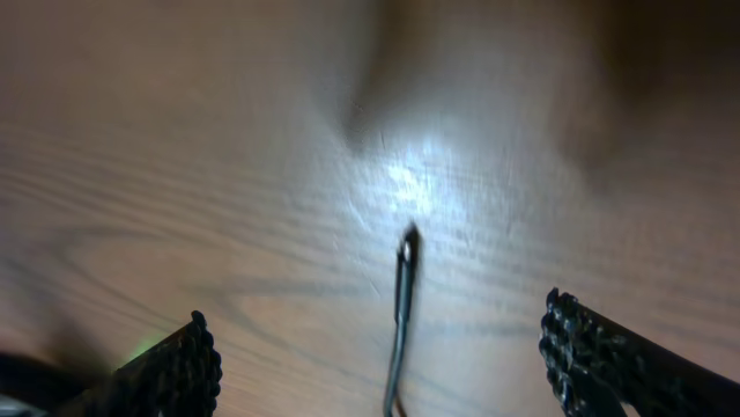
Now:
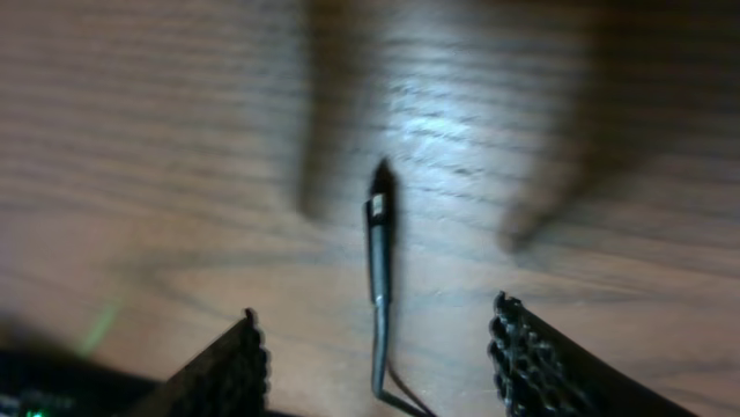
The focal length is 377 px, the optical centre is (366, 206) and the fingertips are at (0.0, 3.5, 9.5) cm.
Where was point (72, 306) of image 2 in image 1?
[134, 321]
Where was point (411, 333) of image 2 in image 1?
[419, 362]
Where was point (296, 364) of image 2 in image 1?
[319, 390]
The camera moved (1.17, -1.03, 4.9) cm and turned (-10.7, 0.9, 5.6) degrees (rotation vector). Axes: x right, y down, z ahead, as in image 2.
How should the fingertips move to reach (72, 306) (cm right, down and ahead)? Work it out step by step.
Same point in image 1: (134, 321)
Lens distortion: small
Corrected for the turn = (134, 321) rotated by (10.7, -0.9, -5.6) degrees = (145, 269)
Shift in x = 145 − 72 = 73 px
Pixels from centre = 145 − 366 = -221 px
Depth = (focal length × move right − pixels from centre × move ahead) / shift = (377 × 1.17 − (-221) × 4.9) / 73 = (441.09 − (-1082.9)) / 73 = 1523.99 / 73 = 20.9 cm
Right of the camera ≈ -16.6 cm
Down from the camera ≈ 5.6 cm
From the fingertips = (right, down, depth) − fingertips = (-16.6, 5.6, 20.9) − (0.0, 3.5, 9.5) = (-16.6, 2.1, 11.4) cm
Would the fingertips close on that exact spot? no
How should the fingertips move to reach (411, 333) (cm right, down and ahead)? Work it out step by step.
Same point in image 1: (419, 362)
Lens distortion: small
Corrected for the turn = (419, 362) rotated by (10.7, -0.9, -5.6) degrees = (421, 279)
Shift in y = 279 − 333 = -54 px
Pixels from centre = 279 − 206 = 73 px
Depth = (focal length × move down − pixels from centre × move ahead) / shift = (377 × (-1.03) − 73 × 4.9) / (-54) = (-388.31 − 357.7) / (-54) = -746.01 / (-54) = 13.8 cm
Right of the camera = (x − centre x) × depth / focal length = (411 − 366) × 13.8 / 377 = 1.6 cm
Down from the camera = (y − centre y) × depth / focal length = (333 − 206) × 13.8 / 377 = 4.6 cm
From the fingertips = (right, down, depth) − fingertips = (1.6, 4.6, 13.8) − (0.0, 3.5, 9.5) = (1.6, 1.1, 4.3) cm
Would the fingertips close on that exact spot? no
